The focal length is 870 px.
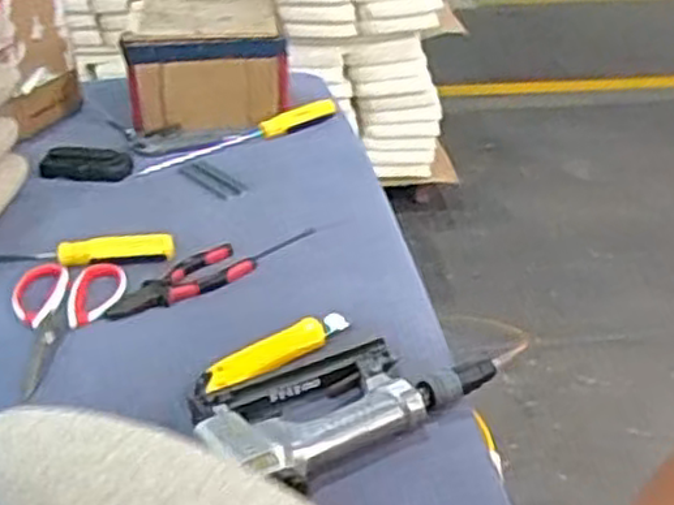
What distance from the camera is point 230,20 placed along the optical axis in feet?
3.980

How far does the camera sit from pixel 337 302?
2.772 ft

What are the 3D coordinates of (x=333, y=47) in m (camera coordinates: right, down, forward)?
(-0.011, -0.554, 2.324)

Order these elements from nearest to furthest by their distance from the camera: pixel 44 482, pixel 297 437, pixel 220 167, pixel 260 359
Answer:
pixel 44 482, pixel 297 437, pixel 260 359, pixel 220 167

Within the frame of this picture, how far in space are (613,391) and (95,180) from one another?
1.249m

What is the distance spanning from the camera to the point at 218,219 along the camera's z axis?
3.135 ft

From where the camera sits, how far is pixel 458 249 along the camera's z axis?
2395mm

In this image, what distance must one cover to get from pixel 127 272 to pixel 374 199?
1.066ft

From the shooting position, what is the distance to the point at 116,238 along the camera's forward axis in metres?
0.882

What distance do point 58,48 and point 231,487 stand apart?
3.144 ft

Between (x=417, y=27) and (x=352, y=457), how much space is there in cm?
180.7

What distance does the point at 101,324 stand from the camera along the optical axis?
789 millimetres

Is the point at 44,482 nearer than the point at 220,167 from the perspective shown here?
Yes

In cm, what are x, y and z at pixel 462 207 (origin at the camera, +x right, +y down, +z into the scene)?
(37.8, -13.7, 262.0)

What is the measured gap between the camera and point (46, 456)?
1.269 ft

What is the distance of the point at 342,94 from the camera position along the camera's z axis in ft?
7.901

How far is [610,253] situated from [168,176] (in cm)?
165.4

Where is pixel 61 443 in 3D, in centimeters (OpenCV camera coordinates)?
(-12.3, 8.5, 38.8)

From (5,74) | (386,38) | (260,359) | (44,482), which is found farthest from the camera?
(386,38)

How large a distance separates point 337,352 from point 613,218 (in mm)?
2019

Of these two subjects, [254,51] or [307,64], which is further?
[307,64]

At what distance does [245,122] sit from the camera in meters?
1.213

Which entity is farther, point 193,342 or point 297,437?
point 193,342
